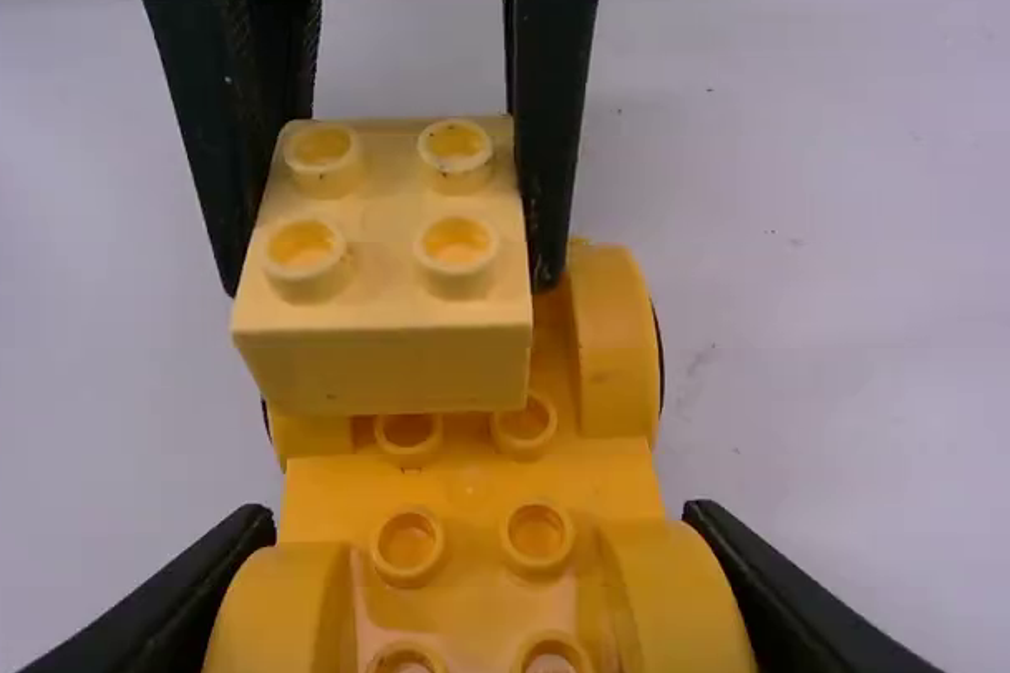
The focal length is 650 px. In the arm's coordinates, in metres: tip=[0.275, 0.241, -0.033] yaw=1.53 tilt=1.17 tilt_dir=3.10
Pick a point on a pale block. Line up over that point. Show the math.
Pale block: at (383, 285)
Spot straight below the gripper: (486, 541)
Offset right in the image ≈ -0.012 m
Offset up in the image ≈ 0.014 m
Image right, in the arm's axes = (cos(yaw), sin(yaw)) = (cos(1.53), sin(1.53)) = (0.041, 0.999)
Image up, in the arm's axes = (-sin(yaw), cos(yaw)) = (-0.999, 0.041)
Move = offset right * image right + offset up * image up = -0.012 * (0.041, 0.999) + 0.014 * (-0.999, 0.041) = (-0.014, -0.011) m
Goal = tip + move = (0.275, 0.241) + (-0.014, -0.011) = (0.261, 0.230) m
Distance to move = sqrt((-0.014)^2 + (-0.011)^2) = 0.018 m
Lined up to begin with (within 0.02 m)? 0.018 < 0.02, so yes
